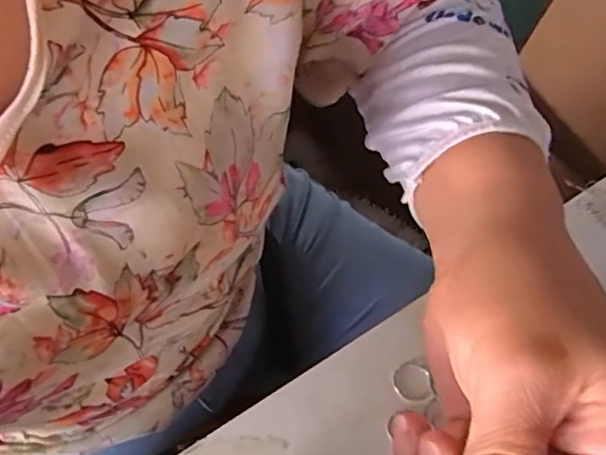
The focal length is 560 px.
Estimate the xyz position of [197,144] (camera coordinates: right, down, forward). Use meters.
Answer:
(-0.043, -0.033, 0.222)

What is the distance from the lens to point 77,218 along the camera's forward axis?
196 mm

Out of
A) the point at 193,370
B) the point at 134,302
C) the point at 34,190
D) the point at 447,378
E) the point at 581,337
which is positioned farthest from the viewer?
the point at 193,370

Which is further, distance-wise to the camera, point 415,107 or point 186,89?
point 415,107

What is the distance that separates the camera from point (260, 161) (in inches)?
10.14

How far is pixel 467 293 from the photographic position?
0.18 m

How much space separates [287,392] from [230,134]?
0.19m

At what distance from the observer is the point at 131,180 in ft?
0.67

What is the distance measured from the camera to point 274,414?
347 mm

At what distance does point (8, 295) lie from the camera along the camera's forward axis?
0.624 ft

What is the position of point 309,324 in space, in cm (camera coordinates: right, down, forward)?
(0.4, 8.0, 45.6)

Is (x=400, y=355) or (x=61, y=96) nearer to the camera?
(x=61, y=96)

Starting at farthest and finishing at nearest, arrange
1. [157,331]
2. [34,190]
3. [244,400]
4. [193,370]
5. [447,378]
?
[244,400], [193,370], [157,331], [447,378], [34,190]

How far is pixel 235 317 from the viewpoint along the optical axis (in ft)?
1.23

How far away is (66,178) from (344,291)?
30.2 cm

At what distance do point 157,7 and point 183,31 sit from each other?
12 millimetres

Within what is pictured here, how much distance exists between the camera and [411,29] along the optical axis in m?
0.31

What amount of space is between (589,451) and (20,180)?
0.19 meters

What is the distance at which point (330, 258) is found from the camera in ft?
1.58

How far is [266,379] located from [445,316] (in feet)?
1.07

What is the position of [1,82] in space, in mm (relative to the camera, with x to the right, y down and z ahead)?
(-92, -44, 162)

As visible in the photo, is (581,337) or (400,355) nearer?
(581,337)

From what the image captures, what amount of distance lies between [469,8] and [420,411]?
0.778 feet
